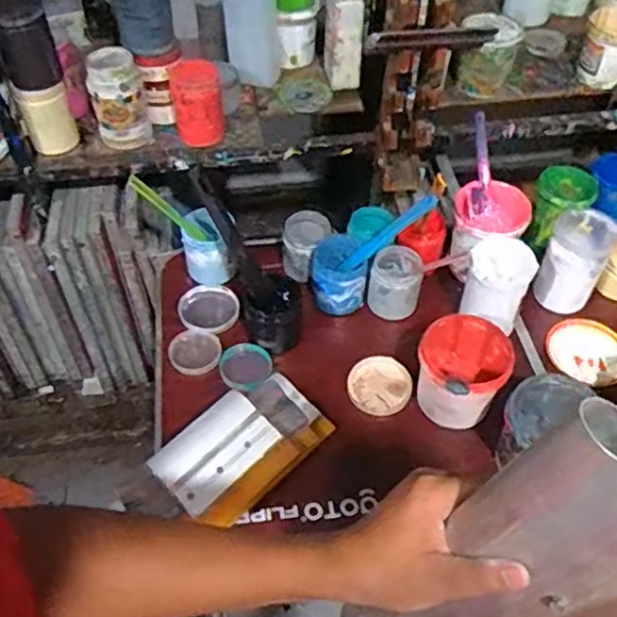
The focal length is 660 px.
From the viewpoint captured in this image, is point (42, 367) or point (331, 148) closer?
point (331, 148)

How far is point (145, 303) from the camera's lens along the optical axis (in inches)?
57.19

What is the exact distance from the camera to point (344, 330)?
108.4 cm

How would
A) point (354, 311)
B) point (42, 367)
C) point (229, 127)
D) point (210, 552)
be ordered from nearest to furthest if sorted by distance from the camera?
point (210, 552) < point (354, 311) < point (229, 127) < point (42, 367)

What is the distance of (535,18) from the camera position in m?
1.596

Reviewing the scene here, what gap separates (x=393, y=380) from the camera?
3.324 feet

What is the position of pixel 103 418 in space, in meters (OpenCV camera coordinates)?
(-0.490, 0.262, 1.575)

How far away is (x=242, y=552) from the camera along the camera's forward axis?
0.425 m

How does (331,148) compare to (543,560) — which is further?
(331,148)

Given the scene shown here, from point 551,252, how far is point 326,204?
1190mm

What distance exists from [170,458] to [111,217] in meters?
0.620

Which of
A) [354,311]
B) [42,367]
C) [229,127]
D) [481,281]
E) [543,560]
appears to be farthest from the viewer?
[42,367]

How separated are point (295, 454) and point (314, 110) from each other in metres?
0.752

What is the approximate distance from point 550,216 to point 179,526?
2.902 ft

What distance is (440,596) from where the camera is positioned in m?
0.386

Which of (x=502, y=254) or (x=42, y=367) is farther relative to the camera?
(x=42, y=367)

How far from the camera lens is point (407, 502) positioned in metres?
0.410

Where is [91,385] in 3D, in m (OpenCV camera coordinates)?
(-0.543, 0.193, 1.655)

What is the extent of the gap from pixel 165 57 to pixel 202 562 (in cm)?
103.4

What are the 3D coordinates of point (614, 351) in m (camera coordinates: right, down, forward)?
(0.484, 0.068, 1.043)

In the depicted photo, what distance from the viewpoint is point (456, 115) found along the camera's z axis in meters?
1.408

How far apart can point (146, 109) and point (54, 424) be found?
80.4 cm

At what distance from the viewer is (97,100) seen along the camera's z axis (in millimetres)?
1169
